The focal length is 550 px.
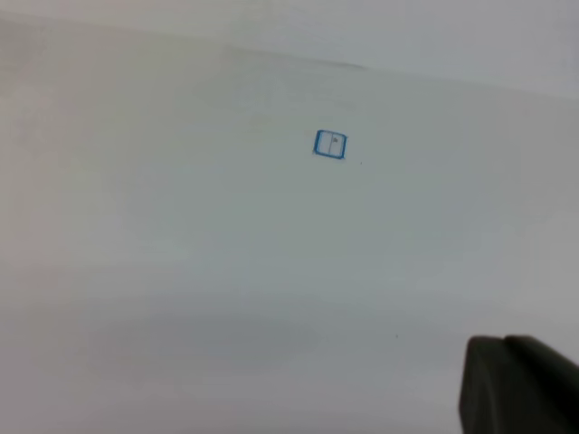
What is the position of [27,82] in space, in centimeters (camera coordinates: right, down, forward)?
(-20.3, -12.1, 44.7)

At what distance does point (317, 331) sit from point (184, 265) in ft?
0.297

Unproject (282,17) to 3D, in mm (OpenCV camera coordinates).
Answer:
(3, -210, 539)

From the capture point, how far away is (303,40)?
0.557 meters

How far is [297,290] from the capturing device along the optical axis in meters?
0.340

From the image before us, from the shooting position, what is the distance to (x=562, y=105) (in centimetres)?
59.8

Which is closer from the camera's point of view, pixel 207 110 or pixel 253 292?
pixel 253 292

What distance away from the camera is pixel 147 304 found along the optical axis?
310 mm

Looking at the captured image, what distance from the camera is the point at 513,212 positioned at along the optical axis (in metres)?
0.444

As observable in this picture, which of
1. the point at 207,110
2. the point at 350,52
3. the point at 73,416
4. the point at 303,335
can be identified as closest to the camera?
the point at 73,416

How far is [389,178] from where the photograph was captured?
446 mm

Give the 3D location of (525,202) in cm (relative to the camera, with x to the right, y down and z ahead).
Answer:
(20.3, -2.6, 45.9)

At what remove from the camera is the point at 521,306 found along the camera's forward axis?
368 millimetres

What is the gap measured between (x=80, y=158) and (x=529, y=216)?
34.7 cm

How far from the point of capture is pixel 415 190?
44.1 cm

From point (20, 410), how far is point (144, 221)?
13.9 centimetres

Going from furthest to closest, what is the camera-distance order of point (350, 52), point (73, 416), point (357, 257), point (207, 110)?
point (350, 52), point (207, 110), point (357, 257), point (73, 416)

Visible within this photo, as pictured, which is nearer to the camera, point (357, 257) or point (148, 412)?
point (148, 412)

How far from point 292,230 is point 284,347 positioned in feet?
0.321

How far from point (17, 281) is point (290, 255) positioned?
0.162m

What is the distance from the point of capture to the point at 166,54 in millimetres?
520

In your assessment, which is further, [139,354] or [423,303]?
[423,303]

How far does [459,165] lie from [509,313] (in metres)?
0.162
